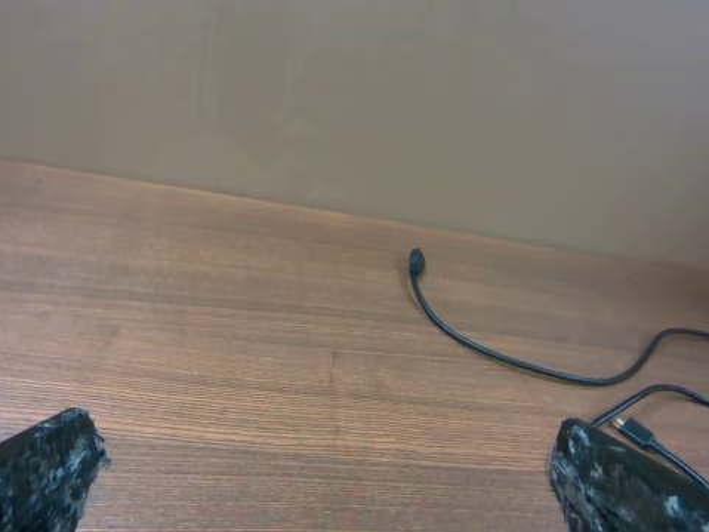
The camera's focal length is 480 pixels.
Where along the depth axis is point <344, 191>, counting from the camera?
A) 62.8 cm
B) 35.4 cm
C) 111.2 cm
A
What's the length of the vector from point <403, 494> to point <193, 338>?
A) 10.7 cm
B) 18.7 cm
B
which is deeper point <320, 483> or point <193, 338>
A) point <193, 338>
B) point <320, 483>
A
